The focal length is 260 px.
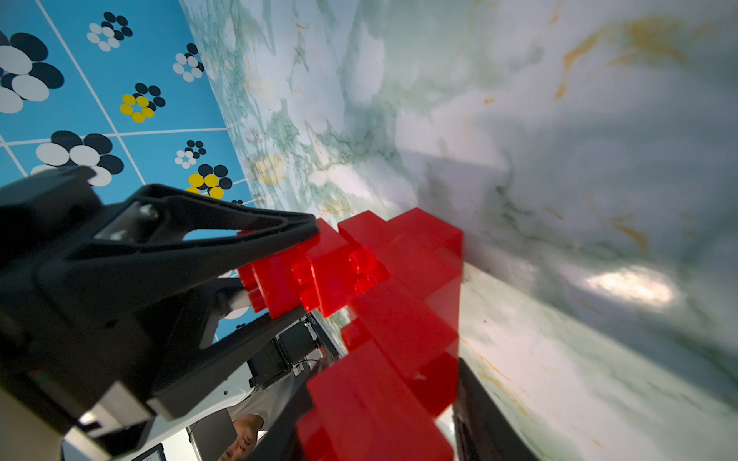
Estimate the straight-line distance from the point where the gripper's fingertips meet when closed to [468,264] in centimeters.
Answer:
5.4

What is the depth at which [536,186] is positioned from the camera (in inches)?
3.14

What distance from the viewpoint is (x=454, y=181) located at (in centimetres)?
10.4

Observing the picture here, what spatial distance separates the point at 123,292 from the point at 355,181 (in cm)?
11.7

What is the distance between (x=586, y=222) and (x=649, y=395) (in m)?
0.053

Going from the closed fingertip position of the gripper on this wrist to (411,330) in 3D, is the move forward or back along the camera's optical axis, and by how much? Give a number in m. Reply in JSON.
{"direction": "back", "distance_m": 0.020}

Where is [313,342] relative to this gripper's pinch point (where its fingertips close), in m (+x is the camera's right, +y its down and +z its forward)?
(-0.135, 0.159, 0.399)

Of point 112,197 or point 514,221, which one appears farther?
point 112,197

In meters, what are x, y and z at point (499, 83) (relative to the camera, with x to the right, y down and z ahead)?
(0.035, -0.040, 0.078)

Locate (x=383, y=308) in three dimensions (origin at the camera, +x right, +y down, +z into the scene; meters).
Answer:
(0.000, 0.024, 0.082)

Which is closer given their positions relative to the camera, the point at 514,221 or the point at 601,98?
the point at 601,98

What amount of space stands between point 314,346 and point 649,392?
49.7 cm

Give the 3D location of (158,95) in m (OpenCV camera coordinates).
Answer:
(-0.433, -0.235, 0.493)

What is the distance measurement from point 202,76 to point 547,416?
0.690 meters

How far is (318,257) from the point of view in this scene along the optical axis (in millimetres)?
105

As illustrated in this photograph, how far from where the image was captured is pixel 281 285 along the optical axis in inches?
4.62

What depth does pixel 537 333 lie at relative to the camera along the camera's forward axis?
0.099 m

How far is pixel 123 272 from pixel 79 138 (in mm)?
619

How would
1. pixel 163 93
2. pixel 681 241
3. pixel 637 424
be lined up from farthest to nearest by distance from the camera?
pixel 163 93
pixel 637 424
pixel 681 241

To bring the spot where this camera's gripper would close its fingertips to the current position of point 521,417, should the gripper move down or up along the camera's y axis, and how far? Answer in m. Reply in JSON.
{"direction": "down", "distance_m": 0.035}

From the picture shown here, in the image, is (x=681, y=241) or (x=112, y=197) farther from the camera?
(x=112, y=197)

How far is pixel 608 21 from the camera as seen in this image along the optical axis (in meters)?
0.056

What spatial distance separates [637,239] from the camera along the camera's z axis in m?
0.065

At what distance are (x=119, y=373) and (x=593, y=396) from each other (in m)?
0.169

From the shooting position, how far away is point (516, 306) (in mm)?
102

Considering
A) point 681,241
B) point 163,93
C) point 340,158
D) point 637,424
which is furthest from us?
point 163,93

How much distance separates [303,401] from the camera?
0.231 ft
